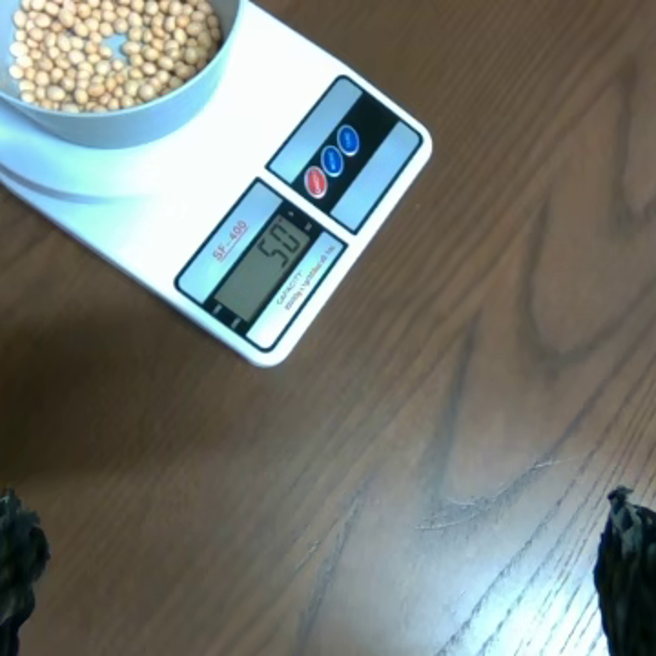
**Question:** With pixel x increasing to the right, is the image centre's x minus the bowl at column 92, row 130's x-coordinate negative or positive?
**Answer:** positive

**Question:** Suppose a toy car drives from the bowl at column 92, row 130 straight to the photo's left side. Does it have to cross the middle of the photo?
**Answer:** no

